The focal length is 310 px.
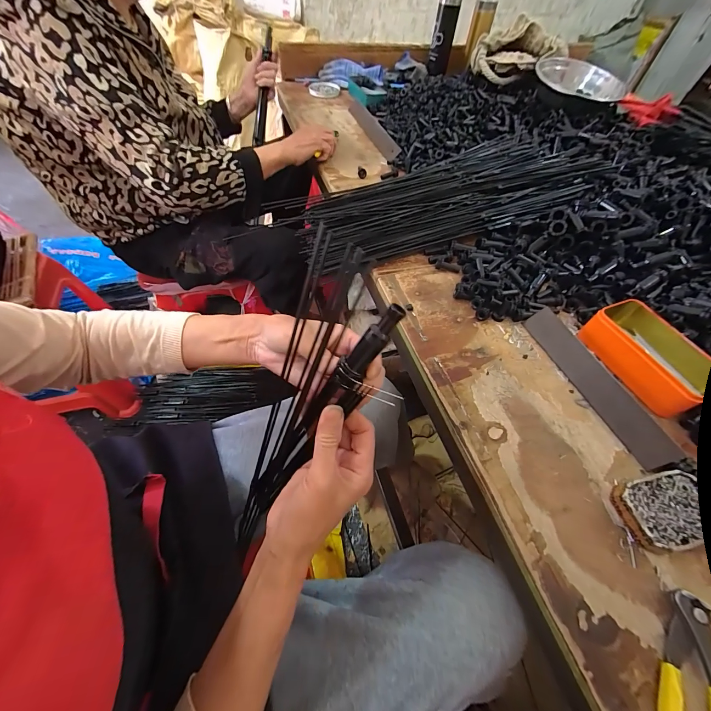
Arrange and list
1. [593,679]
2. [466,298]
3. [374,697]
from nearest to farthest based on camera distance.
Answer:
[593,679] < [374,697] < [466,298]

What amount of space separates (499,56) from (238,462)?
1.200 m

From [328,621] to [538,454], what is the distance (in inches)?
11.04

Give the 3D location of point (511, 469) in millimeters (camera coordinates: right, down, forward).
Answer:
(165, 121, 333)

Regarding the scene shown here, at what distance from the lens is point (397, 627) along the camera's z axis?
300 mm

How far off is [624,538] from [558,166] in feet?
2.022

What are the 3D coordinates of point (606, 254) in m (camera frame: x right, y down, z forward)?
(0.387, -0.155, 0.486)

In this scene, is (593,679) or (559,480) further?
(559,480)

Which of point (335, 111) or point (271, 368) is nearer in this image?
point (271, 368)

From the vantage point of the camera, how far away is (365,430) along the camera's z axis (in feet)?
0.896

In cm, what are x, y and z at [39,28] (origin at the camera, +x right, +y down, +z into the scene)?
(-43.4, -44.9, 43.3)

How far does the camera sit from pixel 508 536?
29.8cm

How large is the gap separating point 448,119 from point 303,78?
48.6 cm

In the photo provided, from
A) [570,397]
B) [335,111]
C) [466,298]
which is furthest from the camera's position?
[335,111]

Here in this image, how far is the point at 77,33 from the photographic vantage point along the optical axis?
44.6 centimetres

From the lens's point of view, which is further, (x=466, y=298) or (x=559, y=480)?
(x=466, y=298)

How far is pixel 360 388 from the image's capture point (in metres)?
0.248

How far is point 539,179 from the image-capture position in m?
0.577

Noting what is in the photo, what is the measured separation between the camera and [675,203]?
0.495 meters

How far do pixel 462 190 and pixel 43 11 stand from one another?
65.9 centimetres

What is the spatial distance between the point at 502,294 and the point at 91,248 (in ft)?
5.777

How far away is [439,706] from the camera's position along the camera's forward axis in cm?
27.3

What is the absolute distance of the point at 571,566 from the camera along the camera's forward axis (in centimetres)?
28.2
